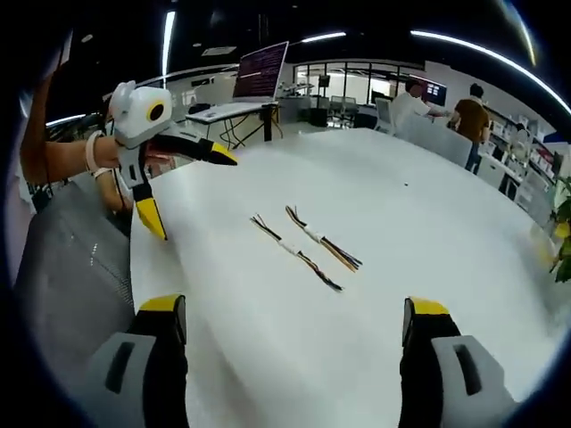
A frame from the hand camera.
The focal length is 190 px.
Please tell me the depth of the point at (343, 76) as seen from the camera. (Unit: centimetres) Digits only.
470.1

What is the distance between the point at (343, 76) and the point at (245, 233), measured point to point in centimetres? Digits only.
662.9

Find the distance between the point at (294, 373) and the camera. (Unit: centimetres) Digits only.
13.0

Please report the distance between the lens and the point at (235, 175). (Unit: centimetres) Digits only.
44.1

Please determine whether the point at (359, 232) is closer to the camera than the point at (227, 284). (yes/no)
No.

Say the depth of the point at (245, 233). (Unit: centimetres) Digits only.
28.0

